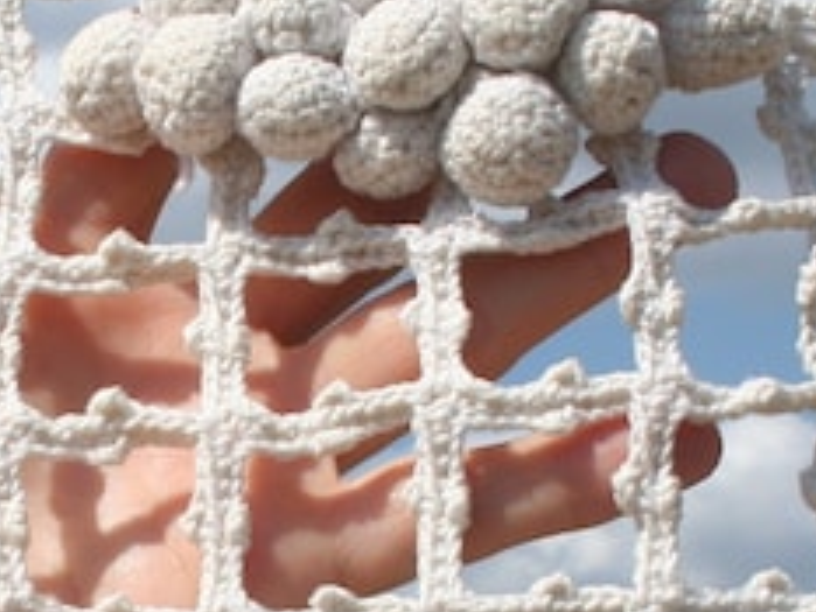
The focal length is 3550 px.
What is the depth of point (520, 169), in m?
0.577
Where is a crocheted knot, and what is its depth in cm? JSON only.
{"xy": [422, 29], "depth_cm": 57.9}
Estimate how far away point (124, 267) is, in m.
0.593
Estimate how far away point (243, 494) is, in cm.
58.3
